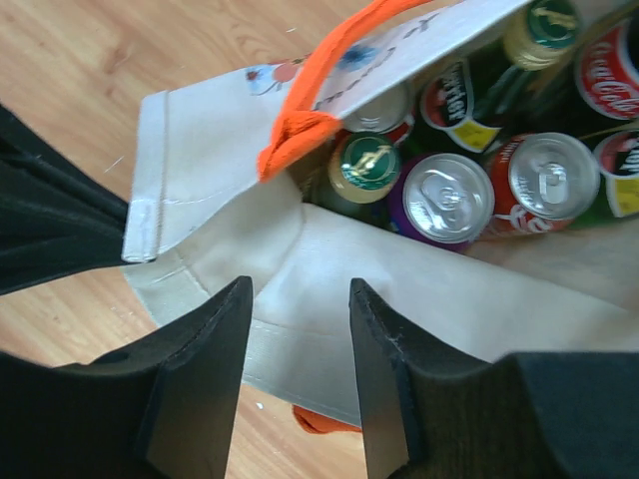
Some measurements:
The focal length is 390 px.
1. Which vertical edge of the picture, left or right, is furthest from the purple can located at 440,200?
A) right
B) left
B
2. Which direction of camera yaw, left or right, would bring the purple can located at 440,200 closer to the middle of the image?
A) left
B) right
B
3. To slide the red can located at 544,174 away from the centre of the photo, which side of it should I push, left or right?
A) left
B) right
A
